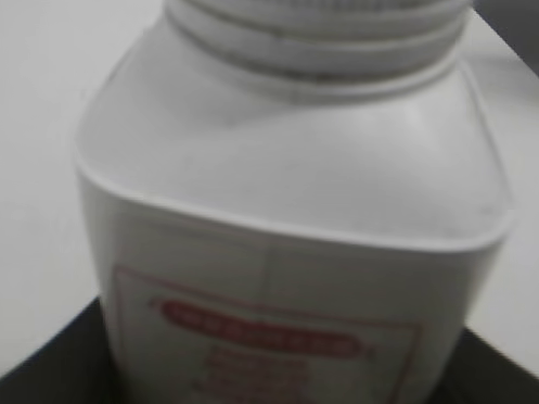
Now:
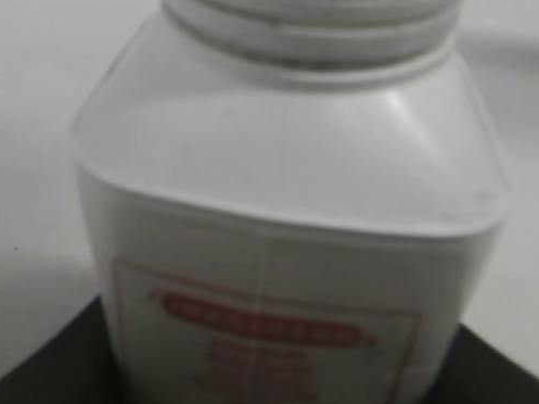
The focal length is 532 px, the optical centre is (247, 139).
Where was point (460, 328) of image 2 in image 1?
on the gripper
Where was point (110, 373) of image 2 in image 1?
on the gripper
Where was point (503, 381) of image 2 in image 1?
on the gripper
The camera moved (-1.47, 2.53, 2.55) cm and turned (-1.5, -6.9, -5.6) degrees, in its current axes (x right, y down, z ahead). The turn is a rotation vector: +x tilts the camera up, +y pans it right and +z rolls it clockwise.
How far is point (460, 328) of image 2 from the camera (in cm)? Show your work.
Same point in image 1: it moves with the camera, so can't triangulate
Depth by eye ≈ 8.8 cm
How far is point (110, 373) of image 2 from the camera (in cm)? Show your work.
Same point in image 1: it moves with the camera, so can't triangulate
Depth by eye ≈ 8.5 cm
